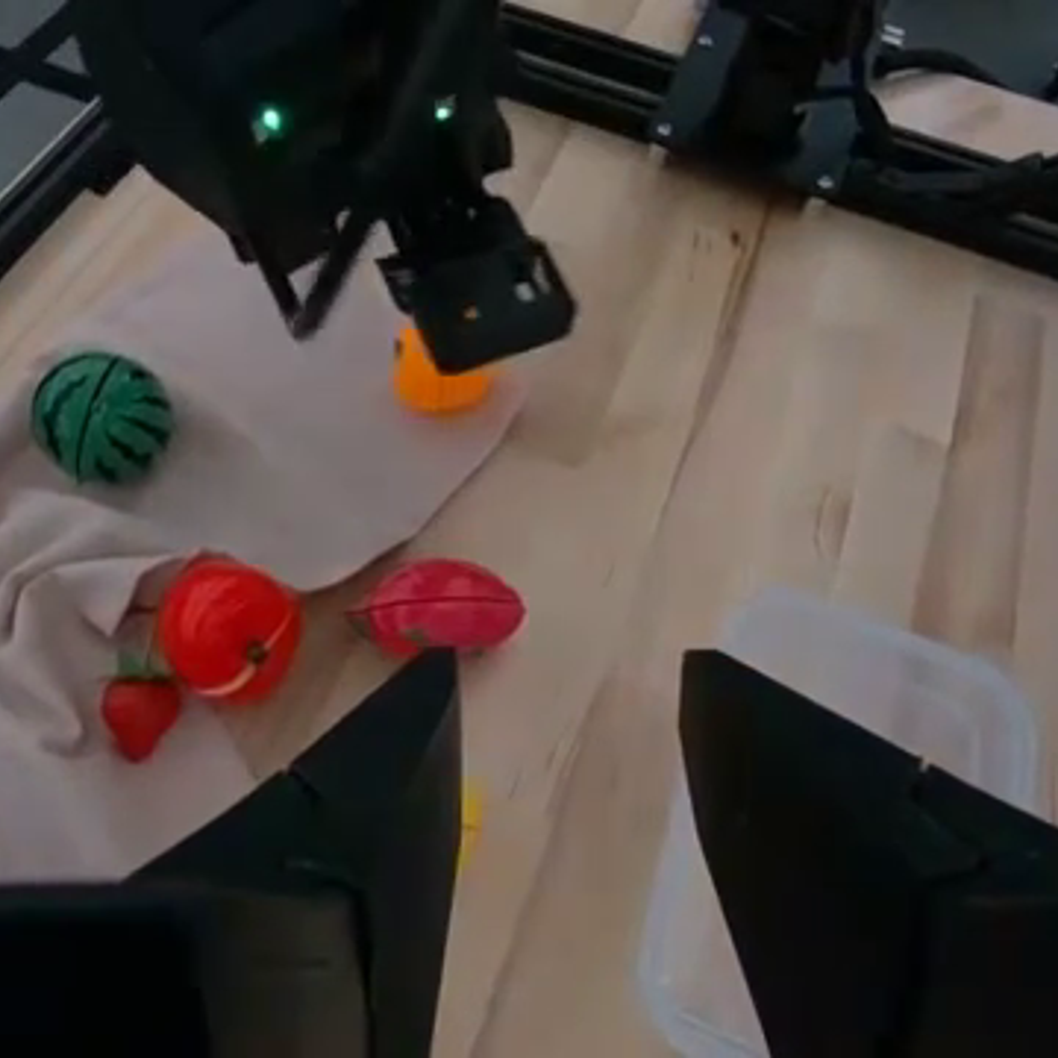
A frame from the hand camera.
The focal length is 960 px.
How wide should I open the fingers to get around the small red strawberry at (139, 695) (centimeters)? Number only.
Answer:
3.0
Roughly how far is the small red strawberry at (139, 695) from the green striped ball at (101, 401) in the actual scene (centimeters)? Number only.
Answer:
13.6
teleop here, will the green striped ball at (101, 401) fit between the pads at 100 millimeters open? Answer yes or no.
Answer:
Yes.
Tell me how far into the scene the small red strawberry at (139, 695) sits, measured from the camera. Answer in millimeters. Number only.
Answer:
394
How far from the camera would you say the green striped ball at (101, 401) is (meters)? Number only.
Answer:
0.432
